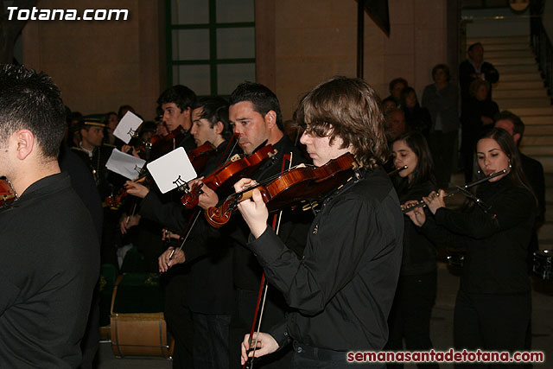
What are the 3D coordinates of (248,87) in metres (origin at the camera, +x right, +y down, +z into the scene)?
(-0.18, -0.61, 3.96)

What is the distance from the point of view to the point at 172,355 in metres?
5.63

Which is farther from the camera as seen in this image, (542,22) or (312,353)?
(542,22)

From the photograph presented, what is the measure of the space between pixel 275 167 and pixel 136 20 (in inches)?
352

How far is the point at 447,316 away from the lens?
6895 millimetres

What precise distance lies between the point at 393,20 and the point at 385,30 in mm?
4493

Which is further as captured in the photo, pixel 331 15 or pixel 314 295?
pixel 331 15

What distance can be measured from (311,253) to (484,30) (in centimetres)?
1939

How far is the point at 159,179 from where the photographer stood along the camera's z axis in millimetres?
3477

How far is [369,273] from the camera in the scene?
231 cm

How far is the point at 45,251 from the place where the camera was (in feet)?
6.24

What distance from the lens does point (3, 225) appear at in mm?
1894

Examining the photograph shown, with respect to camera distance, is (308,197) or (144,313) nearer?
(308,197)

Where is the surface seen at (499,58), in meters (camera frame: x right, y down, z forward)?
(5.68, -3.21, 16.06)

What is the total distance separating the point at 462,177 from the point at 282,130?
687 centimetres

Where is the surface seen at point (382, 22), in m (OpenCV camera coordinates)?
(1.10, -1.68, 6.55)

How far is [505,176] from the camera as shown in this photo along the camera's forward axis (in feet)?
13.4

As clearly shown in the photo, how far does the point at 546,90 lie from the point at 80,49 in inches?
385

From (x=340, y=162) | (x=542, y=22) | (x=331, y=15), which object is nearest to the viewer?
(x=340, y=162)

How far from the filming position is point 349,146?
2439 millimetres

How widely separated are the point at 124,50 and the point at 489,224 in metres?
9.21

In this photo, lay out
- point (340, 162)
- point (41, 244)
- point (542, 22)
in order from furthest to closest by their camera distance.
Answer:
point (542, 22), point (340, 162), point (41, 244)

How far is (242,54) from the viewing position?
1220cm
